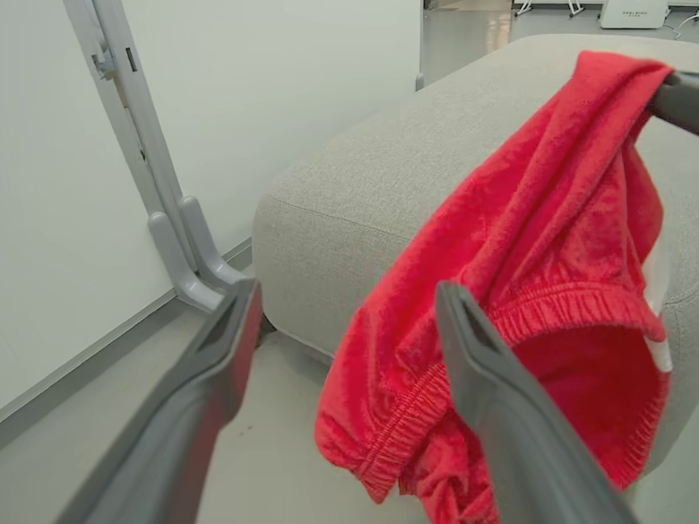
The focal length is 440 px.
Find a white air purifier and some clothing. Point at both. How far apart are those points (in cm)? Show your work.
White air purifier: at (635, 8), depth ≈ 265.9 cm
Clothing: at (539, 234), depth ≈ 16.7 cm
Offset across the image ≈ 243.1 cm
Depth offset = 265.9 - 16.7 = 249.2 cm
Distance = sqrt(offset across the image^2 + depth offset^2) = sqrt(243.1^2 + 249.2^2) = 348.1 cm
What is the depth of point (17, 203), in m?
0.595
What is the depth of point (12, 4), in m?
0.526
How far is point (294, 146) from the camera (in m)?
1.005
